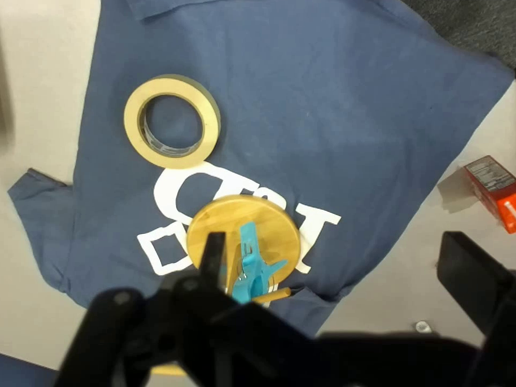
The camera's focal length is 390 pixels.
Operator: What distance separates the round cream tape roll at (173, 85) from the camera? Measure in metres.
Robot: 0.436m
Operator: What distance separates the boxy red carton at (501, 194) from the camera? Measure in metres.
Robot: 0.410m
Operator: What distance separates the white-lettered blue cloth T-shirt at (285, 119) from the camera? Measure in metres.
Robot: 0.478m
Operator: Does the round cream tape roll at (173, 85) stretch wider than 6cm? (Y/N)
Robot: Y
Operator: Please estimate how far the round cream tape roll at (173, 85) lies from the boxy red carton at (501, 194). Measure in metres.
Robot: 0.368m
